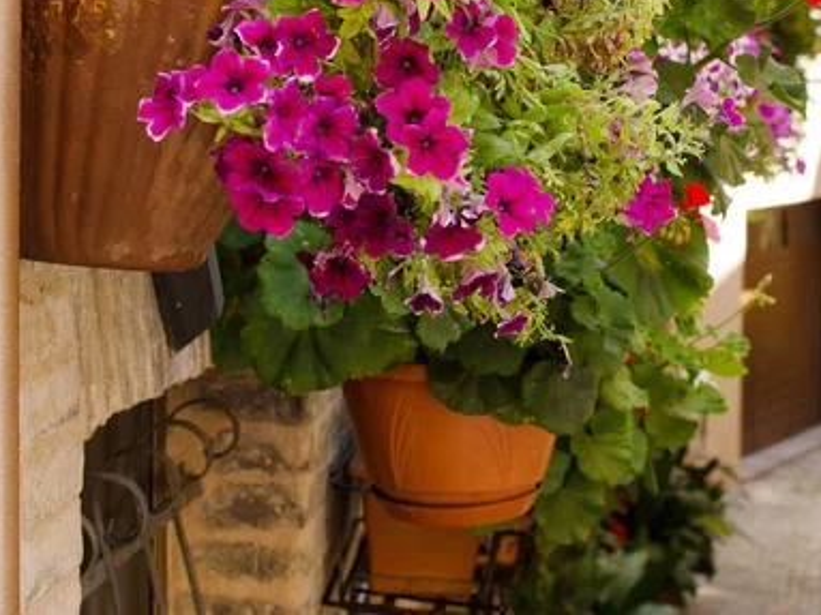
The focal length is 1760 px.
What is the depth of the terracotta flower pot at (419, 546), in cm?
337.1
